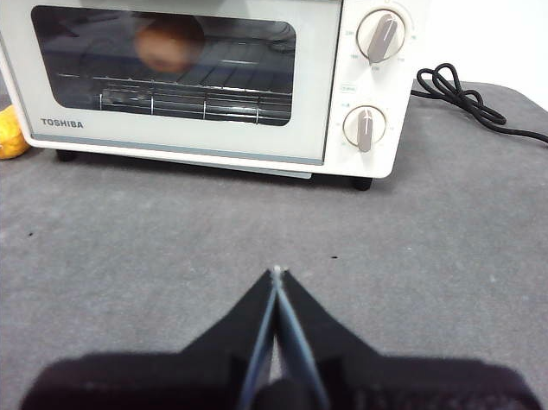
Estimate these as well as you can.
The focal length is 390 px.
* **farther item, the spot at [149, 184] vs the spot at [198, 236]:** the spot at [149, 184]
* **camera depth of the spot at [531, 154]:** 488mm
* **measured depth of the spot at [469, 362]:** 58mm
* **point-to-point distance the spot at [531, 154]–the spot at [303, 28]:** 361mm
